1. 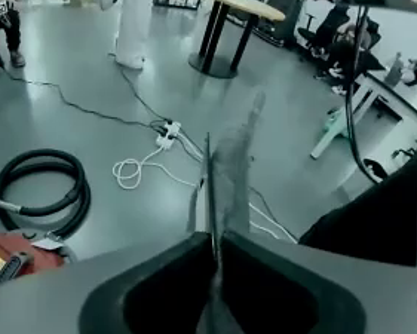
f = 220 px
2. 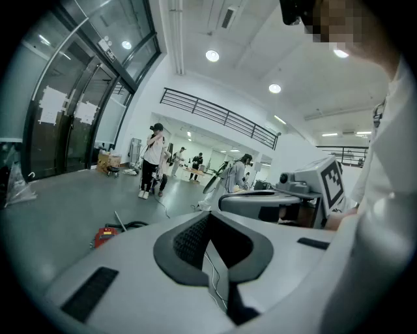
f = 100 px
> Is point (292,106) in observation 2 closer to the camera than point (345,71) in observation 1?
no
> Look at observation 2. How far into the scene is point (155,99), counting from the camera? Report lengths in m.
about 3.25 metres
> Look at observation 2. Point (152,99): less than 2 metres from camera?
no
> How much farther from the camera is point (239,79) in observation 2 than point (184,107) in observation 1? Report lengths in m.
1.94 metres
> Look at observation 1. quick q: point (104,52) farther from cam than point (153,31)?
no
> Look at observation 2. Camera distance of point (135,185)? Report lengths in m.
about 2.10 metres
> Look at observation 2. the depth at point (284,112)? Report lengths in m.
about 4.34 metres
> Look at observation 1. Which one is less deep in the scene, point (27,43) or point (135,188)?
point (135,188)
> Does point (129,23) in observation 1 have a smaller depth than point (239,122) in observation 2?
yes
